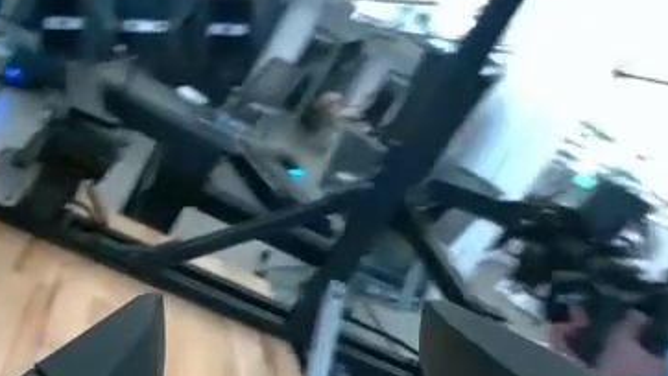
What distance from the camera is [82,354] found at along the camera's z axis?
73 mm

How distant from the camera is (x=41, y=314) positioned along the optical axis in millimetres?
555

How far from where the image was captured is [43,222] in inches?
26.47

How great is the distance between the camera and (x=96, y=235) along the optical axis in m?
0.710

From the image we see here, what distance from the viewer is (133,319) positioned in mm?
88

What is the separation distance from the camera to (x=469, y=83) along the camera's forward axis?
29.40 inches

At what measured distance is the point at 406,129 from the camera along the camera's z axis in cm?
75.7

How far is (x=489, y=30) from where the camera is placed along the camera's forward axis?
2.415 feet
